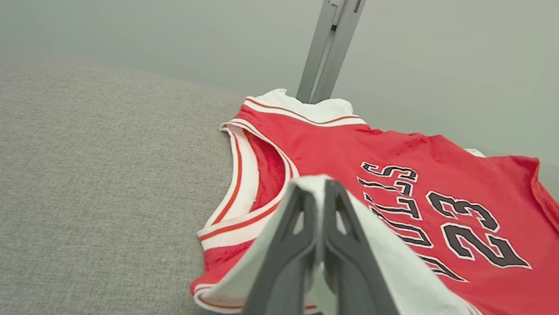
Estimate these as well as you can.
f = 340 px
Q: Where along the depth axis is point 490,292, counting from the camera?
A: 0.245 meters
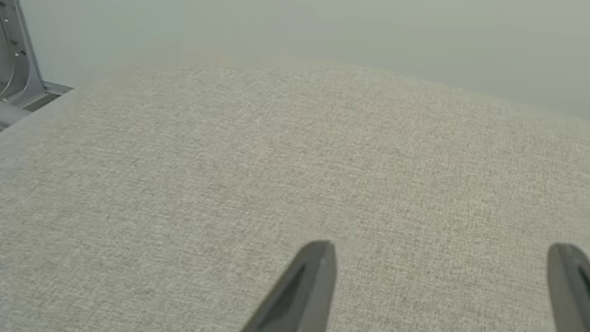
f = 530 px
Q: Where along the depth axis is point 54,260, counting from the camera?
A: 0.271 meters
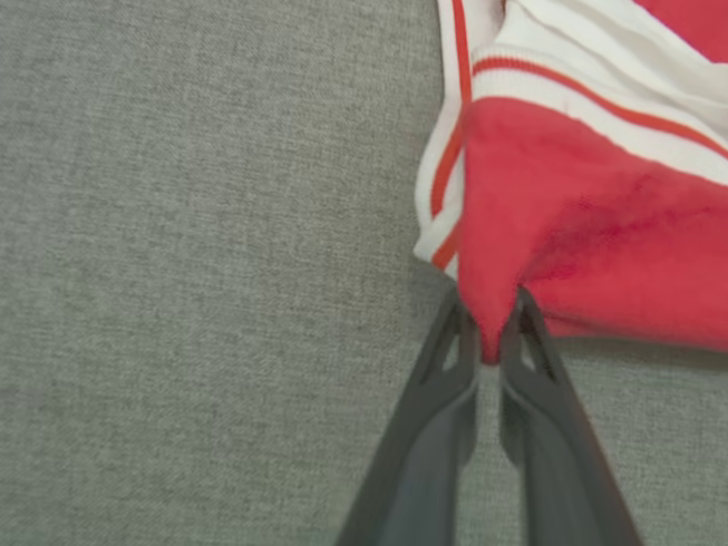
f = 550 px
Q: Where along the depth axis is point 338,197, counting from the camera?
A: 0.152 meters
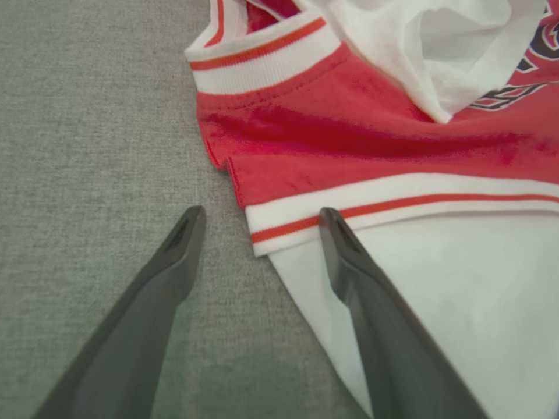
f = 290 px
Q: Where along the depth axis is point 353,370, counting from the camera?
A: 0.095 meters
